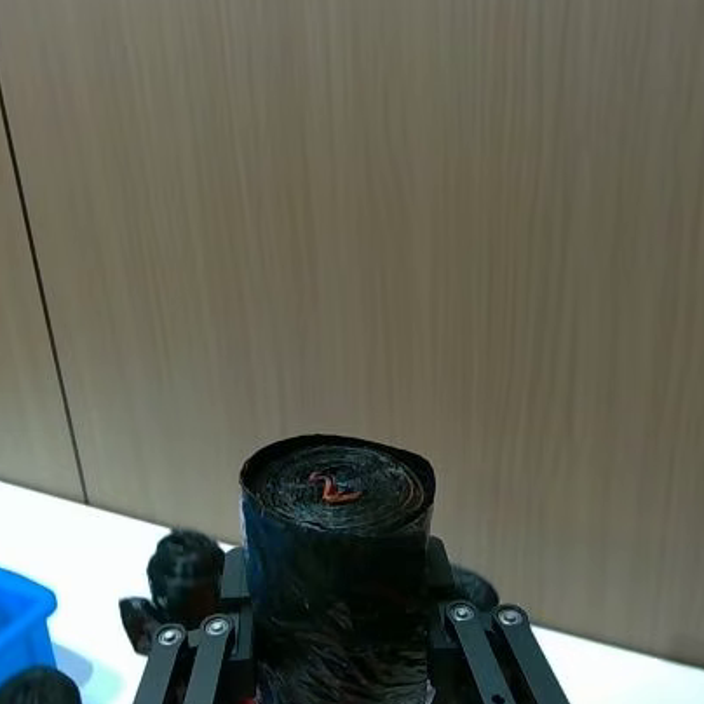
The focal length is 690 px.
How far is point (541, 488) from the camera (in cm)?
45.1
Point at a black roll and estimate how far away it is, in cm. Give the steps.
Pixel: (335, 507)
Edges: (248, 576), (424, 576)
Apparent size = 424 - 248 = 176 px
Actual size ~ 3.6 cm
Distance from the camera = focal length * actual size / apparent size = 690 * 3.6 / 176 = 14.1 cm
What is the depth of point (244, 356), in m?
0.52
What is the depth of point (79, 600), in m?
0.54
